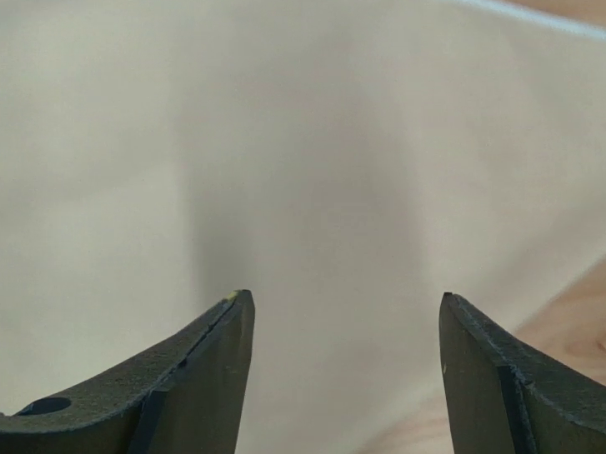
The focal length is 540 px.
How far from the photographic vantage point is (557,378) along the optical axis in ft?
0.280

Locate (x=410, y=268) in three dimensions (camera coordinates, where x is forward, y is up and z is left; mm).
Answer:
(276, -22, -56)

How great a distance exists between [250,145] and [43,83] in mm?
103

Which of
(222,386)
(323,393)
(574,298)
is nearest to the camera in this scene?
(222,386)

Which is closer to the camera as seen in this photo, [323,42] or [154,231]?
[154,231]

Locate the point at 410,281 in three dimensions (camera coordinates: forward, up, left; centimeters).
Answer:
(27.5, -2.8, -5.6)

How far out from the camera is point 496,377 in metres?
0.090

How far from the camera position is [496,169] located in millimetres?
289

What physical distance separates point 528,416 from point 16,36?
289 millimetres

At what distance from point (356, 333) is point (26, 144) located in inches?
7.18

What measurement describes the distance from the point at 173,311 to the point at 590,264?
0.730 feet

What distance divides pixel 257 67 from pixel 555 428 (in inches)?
9.90

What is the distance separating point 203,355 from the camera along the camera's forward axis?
100 mm

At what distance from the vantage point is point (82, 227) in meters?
0.264

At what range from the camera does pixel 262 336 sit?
0.264m

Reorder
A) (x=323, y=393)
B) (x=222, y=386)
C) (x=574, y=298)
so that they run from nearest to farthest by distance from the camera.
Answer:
(x=222, y=386), (x=323, y=393), (x=574, y=298)

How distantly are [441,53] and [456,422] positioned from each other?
22.9 cm

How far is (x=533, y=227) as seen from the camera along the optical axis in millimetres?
286

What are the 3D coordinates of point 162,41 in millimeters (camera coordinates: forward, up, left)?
(282, 94, 70)

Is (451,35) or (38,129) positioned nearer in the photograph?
(38,129)

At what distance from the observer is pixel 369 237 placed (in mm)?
276

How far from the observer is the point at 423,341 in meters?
0.271
